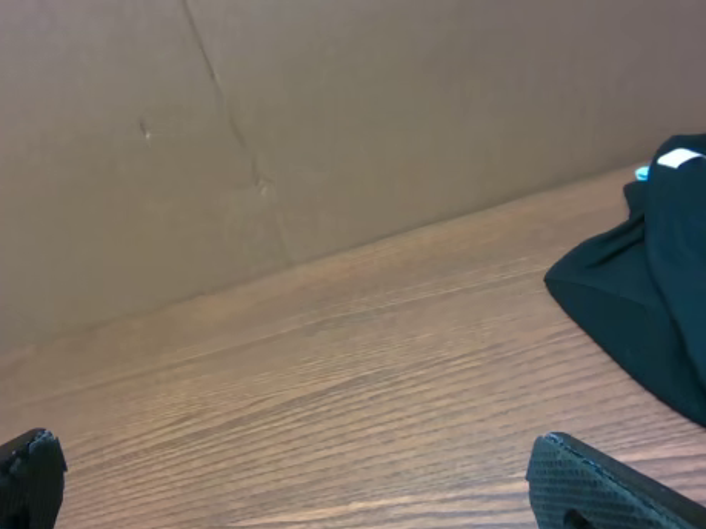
**Is the black garment seen at (674, 285) positioned less than 700 millimeters from the arm's fingertips?**
yes

